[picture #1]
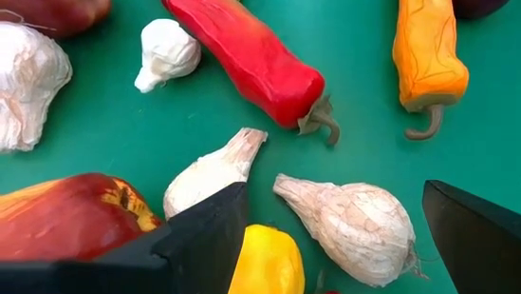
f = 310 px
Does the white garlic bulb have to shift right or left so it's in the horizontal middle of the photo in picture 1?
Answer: left
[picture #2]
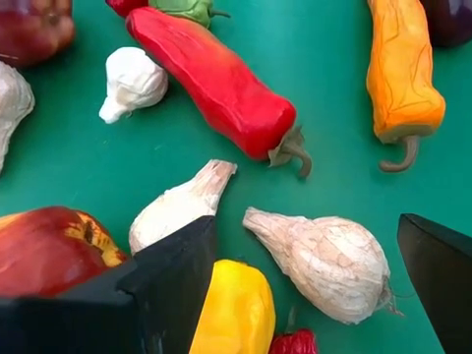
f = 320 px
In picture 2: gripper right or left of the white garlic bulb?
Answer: left
